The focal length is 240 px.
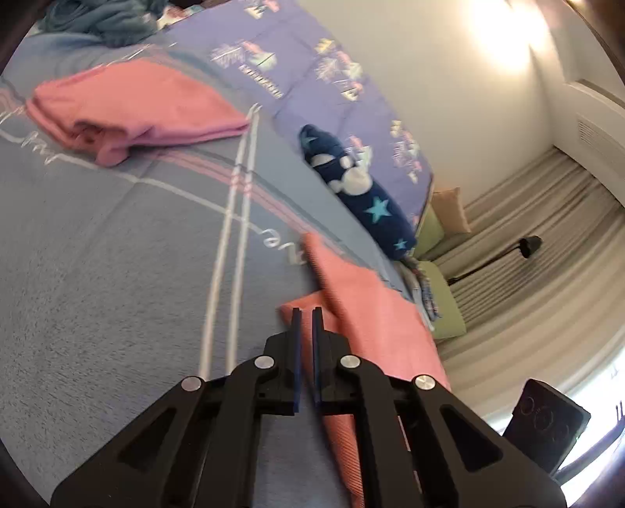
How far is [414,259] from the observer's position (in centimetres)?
57.6

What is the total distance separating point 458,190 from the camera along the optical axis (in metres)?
1.289

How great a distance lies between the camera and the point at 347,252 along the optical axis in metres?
0.311

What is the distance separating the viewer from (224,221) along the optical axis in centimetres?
15.2

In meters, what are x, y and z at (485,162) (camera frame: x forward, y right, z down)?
(1.358, 1.326, -0.690)

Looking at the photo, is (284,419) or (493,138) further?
(493,138)

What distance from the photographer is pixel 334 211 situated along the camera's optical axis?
37.1 centimetres

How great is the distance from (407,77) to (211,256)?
145.6 centimetres

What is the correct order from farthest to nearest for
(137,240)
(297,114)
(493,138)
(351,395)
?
1. (493,138)
2. (297,114)
3. (137,240)
4. (351,395)

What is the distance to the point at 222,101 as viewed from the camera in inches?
9.31

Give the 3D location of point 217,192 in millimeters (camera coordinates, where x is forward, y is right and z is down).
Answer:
(165, -68, -46)

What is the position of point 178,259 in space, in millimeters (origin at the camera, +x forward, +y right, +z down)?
(111, -67, 3)

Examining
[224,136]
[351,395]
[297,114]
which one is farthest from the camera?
[297,114]

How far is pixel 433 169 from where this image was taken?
1410 millimetres

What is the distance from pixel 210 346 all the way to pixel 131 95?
25.0cm

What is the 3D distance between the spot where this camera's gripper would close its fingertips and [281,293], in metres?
0.036

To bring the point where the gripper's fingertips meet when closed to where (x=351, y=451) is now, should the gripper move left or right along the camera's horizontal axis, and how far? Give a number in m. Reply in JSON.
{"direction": "right", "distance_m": 0.024}

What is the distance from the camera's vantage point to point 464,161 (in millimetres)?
1367

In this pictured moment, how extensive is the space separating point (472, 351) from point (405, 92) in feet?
5.185

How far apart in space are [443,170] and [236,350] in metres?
1.749

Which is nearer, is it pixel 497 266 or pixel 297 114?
pixel 297 114

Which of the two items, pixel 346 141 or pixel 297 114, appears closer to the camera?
pixel 297 114

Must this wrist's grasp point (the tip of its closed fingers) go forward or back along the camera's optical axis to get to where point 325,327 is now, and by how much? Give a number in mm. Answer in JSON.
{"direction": "forward", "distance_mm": 30}

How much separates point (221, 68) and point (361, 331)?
0.688 m

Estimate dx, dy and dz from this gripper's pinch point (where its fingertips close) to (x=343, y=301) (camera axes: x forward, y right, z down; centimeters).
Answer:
(5.4, 2.7, 0.3)

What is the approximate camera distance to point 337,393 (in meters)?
0.071

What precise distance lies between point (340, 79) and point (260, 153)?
3.020 ft
